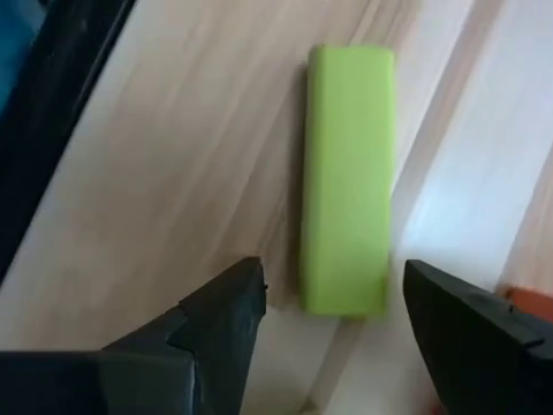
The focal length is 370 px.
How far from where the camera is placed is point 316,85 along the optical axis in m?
0.104

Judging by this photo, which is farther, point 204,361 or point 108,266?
point 108,266

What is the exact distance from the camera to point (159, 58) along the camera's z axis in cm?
11.6

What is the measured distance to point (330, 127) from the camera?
0.338ft

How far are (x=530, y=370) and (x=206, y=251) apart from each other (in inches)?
3.38

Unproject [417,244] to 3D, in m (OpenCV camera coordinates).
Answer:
(0.045, 0.012, 0.115)

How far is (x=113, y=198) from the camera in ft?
0.375

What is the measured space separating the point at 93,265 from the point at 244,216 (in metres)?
0.047

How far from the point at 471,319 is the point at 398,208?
5.2 cm

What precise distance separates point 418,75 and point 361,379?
97 millimetres

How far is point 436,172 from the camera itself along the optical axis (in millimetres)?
116

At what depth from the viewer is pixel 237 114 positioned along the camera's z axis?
11.5cm

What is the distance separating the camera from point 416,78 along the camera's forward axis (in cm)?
11.6

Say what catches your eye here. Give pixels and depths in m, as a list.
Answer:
- lime-green bar (350, 179): 0.103 m

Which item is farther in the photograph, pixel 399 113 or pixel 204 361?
pixel 399 113

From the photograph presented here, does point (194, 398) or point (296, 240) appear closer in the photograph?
point (194, 398)

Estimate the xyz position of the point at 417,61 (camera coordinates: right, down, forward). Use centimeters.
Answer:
(4.5, -4.7, 11.7)

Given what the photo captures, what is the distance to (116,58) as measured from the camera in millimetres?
115
